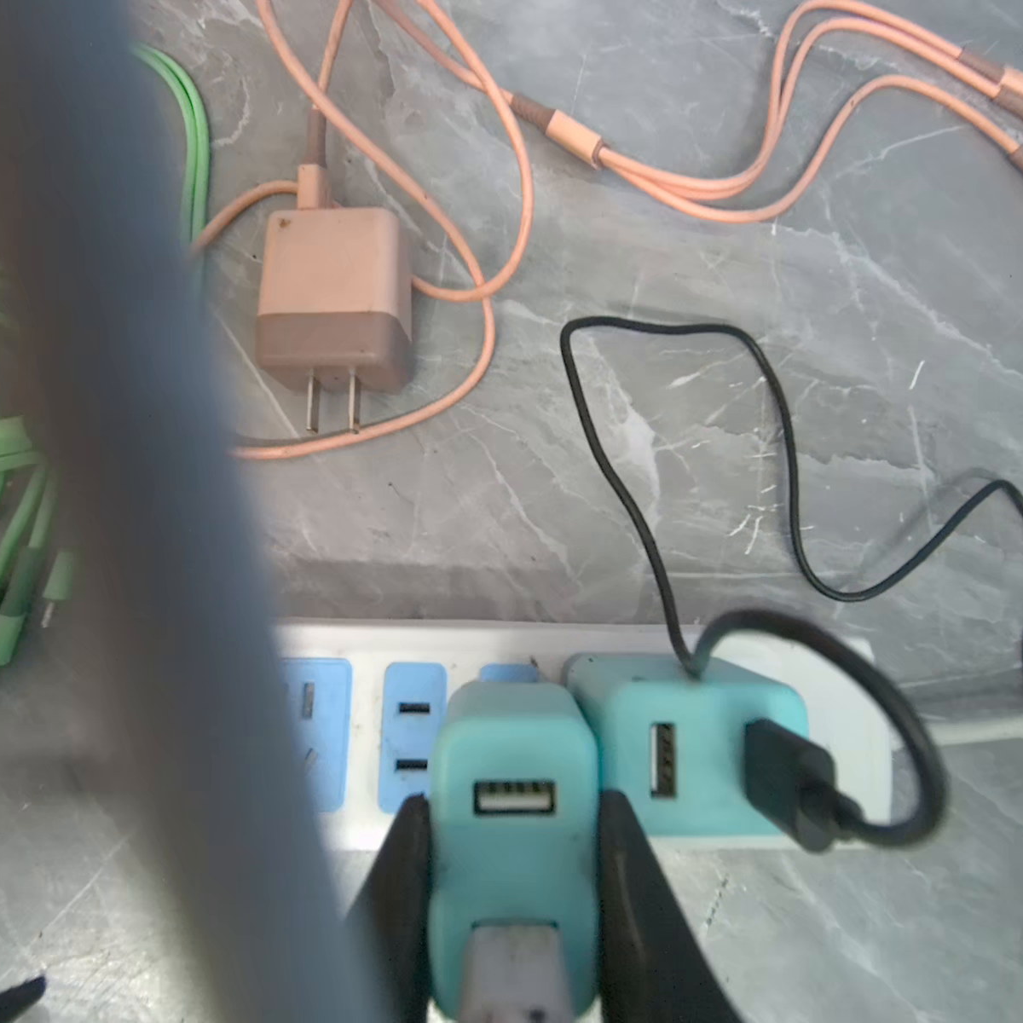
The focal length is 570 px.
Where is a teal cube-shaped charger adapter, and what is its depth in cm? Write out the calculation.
Pixel: (514, 754)
Edges: (431, 848), (595, 850)
Size in the image = sqrt((595 - 431)^2 + (850 - 848)^2) = 164 px
Real size ≈ 2.4 cm
Depth = focal length * real size / size in the image = 570 * 2.4 / 164 = 8.3 cm
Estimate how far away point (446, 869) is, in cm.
8.3
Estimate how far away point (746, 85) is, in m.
0.223
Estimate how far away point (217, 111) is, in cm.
20.5
